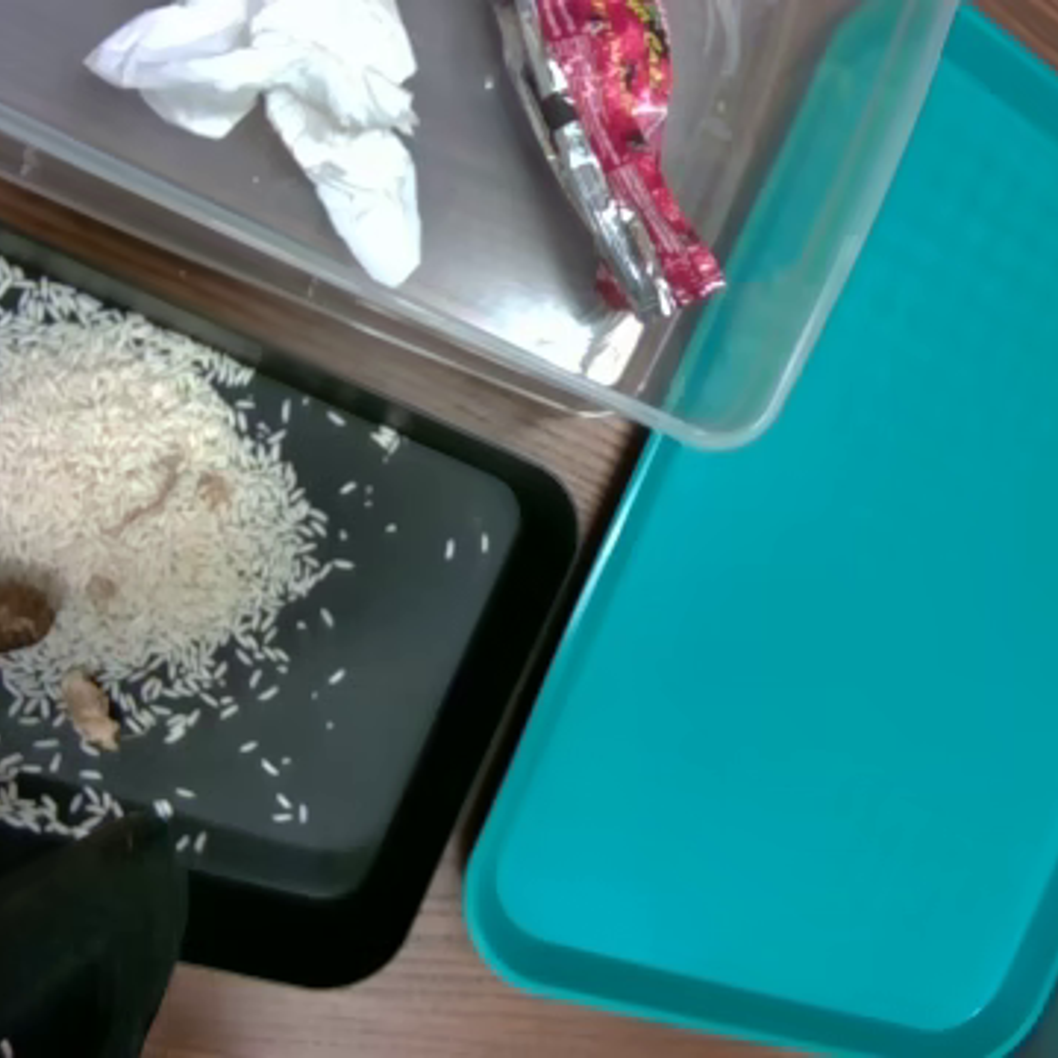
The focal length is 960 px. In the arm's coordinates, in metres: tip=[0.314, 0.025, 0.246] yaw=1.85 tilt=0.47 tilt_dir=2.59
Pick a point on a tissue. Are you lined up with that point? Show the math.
Tissue: pixel (315, 57)
Spot straight below the gripper: (382, 529)
Gap right in the image: about -0.019 m
Gap up in the image: about 0.136 m
Image right, in the arm's axes = (cos(yaw), sin(yaw)) = (cos(1.85), sin(1.85)) = (-0.276, 0.961)
Image up, in the arm's axes = (-sin(yaw), cos(yaw)) = (-0.961, -0.276)
Move = gap right * image right + gap up * image up = -0.019 * (-0.276, 0.961) + 0.136 * (-0.961, -0.276) = (-0.125, -0.056) m
Target = tip + move = (0.314, 0.025) + (-0.125, -0.056) = (0.189, -0.031) m
Distance to move = sqrt((-0.125)^2 + (-0.056)^2) = 0.137 m
Lined up (within 0.02 m)? 0.137 >= 0.02, so no
